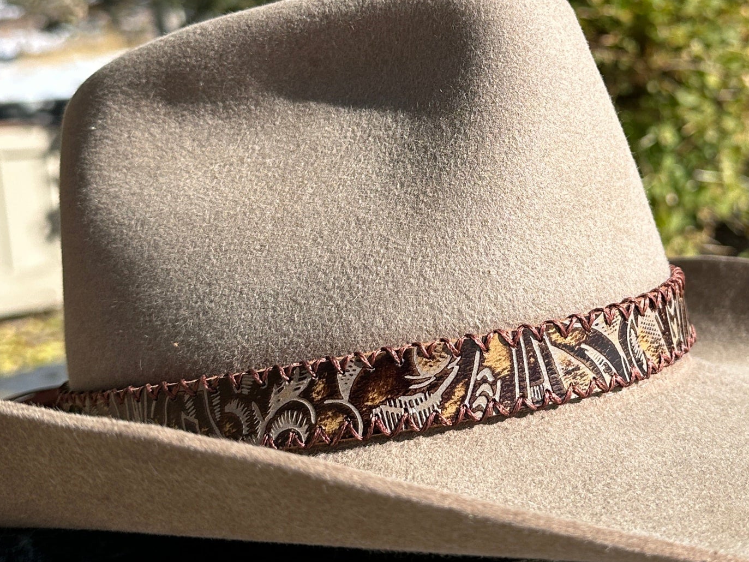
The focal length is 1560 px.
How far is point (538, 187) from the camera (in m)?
0.480
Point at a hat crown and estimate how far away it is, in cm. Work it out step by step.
Pixel: (346, 183)
Edges: (61, 233), (622, 136)
Size in pixels = √((622 − 61)² + (233 − 136)²) = 569 px
Real size ≈ 17.8 cm
Distance from the camera = focal length × real size ÷ size in pixels = 1560 × 17.8 ÷ 569 = 48.8 cm
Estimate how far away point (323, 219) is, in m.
0.474
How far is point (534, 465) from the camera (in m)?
0.445
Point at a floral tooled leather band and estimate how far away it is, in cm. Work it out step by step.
Pixel: (414, 382)
Edges: (18, 399), (691, 336)
Size in pixels = √((691 − 18)² + (399 − 336)²) = 676 px
Real size ≈ 19.7 cm
Distance from the camera = focal length × real size ÷ size in pixels = 1560 × 19.7 ÷ 676 = 45.5 cm
